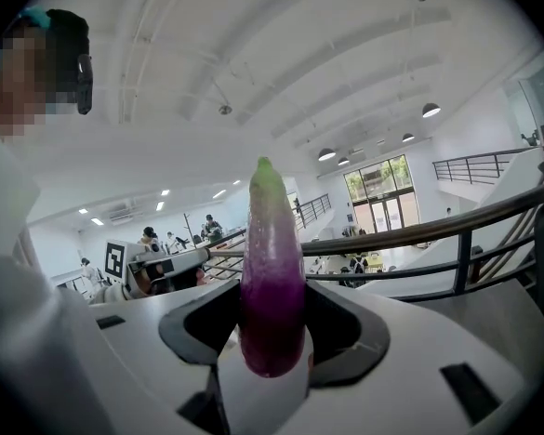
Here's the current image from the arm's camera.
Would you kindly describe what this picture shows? A black gripper holds a purple eggplant with a pale green tip upright above a white surface, in a bright, white-walled hall with dark railings, ceiling lamps and several people in the background.
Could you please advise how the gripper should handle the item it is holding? Please hold it gently but securely around its middle, so that its smooth skin is not bruised and it does not slip.
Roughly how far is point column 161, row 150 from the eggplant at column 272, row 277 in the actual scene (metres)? 2.76
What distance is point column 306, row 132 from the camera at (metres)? 4.04
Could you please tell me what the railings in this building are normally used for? They are normally used to keep people from falling over an edge and to give them something to hold on to.
